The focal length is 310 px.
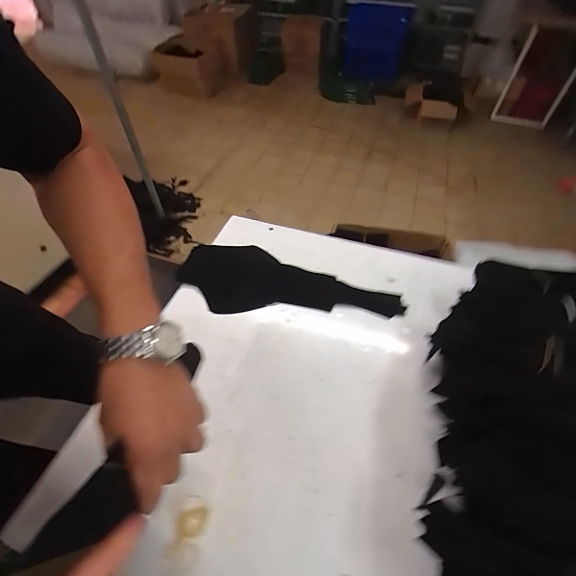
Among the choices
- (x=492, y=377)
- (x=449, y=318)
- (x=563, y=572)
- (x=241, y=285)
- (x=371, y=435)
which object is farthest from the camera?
(x=241, y=285)

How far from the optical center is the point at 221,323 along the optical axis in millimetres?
613

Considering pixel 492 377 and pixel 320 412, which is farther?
pixel 320 412

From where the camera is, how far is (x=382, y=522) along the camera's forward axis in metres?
0.416

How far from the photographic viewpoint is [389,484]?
1.447 feet

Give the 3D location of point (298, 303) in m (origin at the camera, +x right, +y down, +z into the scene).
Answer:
(0.021, 0.033, 0.639)

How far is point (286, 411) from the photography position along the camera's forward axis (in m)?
0.510

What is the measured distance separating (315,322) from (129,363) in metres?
0.383

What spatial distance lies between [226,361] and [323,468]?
23.8 centimetres

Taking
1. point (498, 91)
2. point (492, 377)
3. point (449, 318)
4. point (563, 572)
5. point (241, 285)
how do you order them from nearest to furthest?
point (563, 572) → point (492, 377) → point (449, 318) → point (241, 285) → point (498, 91)

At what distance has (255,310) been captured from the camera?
2.054ft

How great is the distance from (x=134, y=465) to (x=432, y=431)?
0.423 metres

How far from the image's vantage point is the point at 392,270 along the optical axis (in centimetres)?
67.2

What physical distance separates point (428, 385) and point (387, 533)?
22.3 cm

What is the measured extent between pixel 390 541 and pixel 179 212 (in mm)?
1980

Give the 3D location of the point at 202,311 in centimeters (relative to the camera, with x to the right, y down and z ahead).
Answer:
(-17.2, 4.7, 62.4)

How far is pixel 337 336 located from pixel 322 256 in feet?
0.664

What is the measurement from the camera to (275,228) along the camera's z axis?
2.579 ft

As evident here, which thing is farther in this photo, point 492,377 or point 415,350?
point 415,350

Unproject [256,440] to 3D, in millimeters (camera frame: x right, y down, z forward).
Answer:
(-49, 240, 487)

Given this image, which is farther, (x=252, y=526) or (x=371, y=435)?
(x=371, y=435)

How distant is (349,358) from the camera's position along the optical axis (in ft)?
1.829

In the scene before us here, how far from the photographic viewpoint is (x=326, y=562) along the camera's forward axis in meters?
0.393
